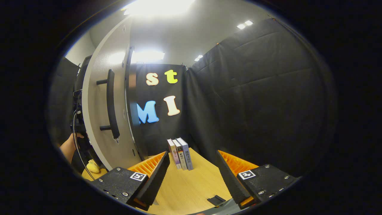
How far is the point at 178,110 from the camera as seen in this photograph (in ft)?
4.03

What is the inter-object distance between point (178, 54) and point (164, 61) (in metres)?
0.56

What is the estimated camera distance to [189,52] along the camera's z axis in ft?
8.28

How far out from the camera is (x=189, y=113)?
123.9 cm

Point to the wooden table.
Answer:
(191,185)

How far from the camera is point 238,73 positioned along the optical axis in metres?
0.65

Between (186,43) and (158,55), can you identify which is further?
(158,55)

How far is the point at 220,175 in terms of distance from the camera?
0.44m

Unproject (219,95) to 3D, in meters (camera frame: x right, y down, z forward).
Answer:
(0.272, -0.161, 0.884)

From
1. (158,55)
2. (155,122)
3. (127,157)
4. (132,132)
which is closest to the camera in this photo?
(127,157)

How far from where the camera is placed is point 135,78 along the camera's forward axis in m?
0.63

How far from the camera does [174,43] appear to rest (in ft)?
6.50

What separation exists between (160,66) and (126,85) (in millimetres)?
1093

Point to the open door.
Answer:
[98, 119]

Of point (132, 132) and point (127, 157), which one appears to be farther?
point (132, 132)

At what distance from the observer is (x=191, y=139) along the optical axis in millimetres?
1209

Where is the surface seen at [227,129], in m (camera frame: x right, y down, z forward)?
(0.341, 0.207, 0.836)

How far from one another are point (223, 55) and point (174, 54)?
242.3 cm

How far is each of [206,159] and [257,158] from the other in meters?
0.64
